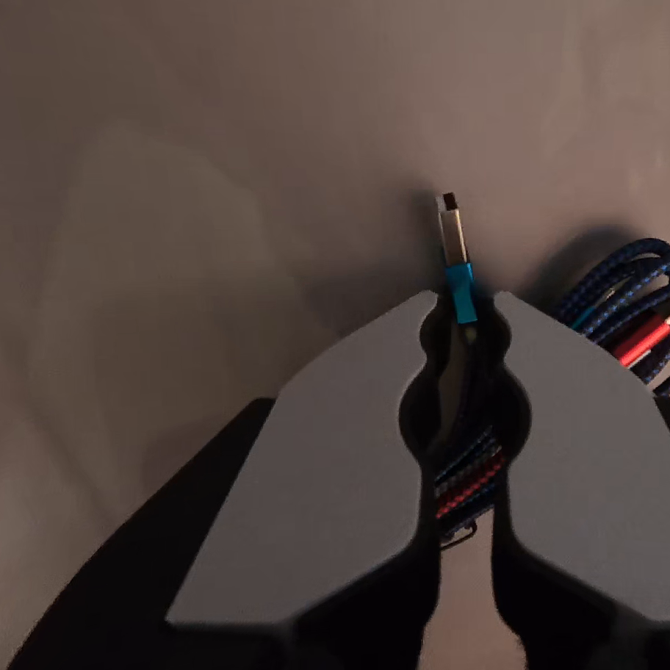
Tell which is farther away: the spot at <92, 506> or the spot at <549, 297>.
The spot at <92, 506> is the farther one.
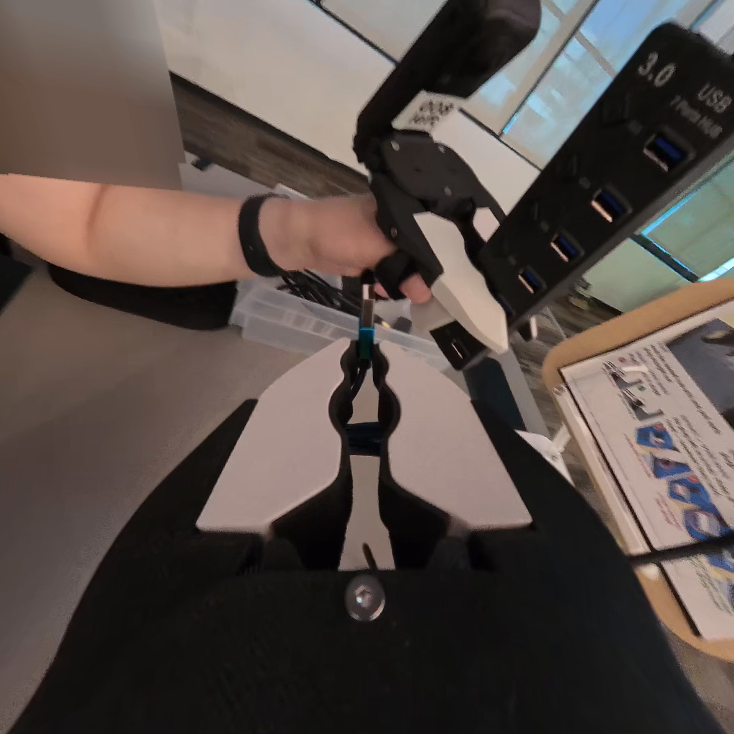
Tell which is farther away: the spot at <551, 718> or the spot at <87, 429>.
The spot at <87, 429> is the farther one.
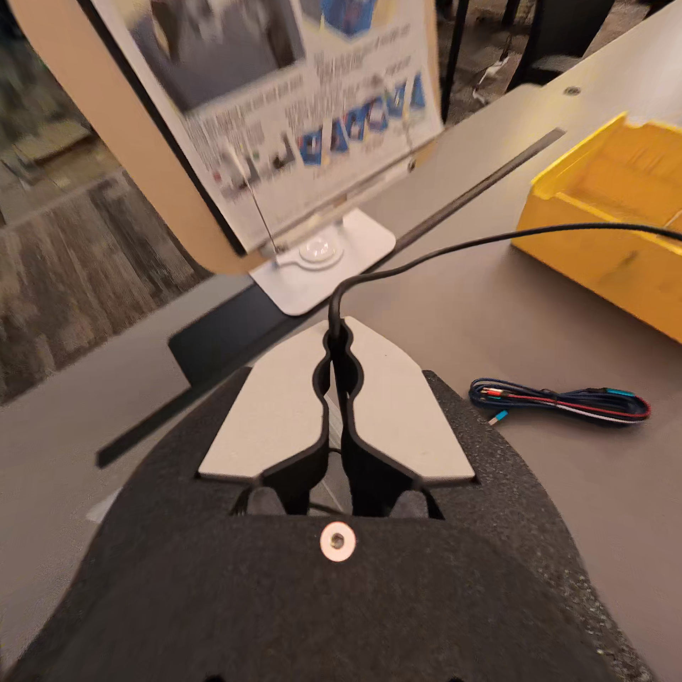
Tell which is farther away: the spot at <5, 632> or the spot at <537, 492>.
The spot at <5, 632> is the farther one.
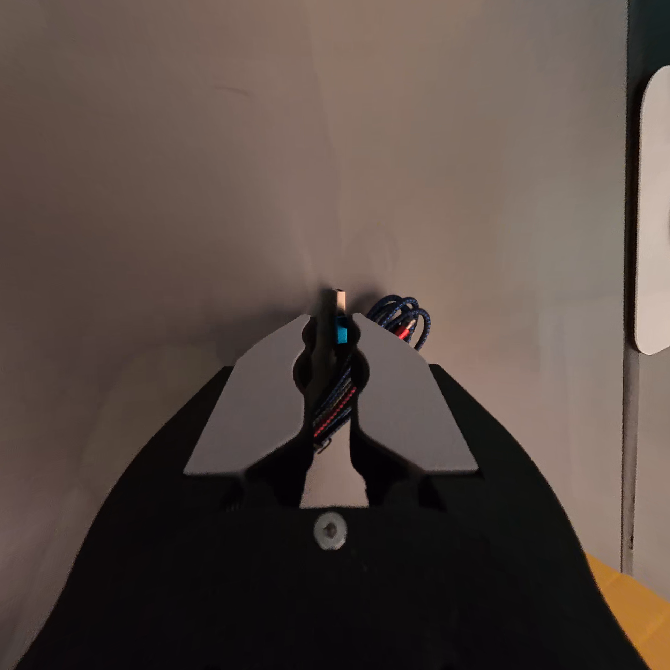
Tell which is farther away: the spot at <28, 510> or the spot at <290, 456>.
The spot at <28, 510> is the farther one.
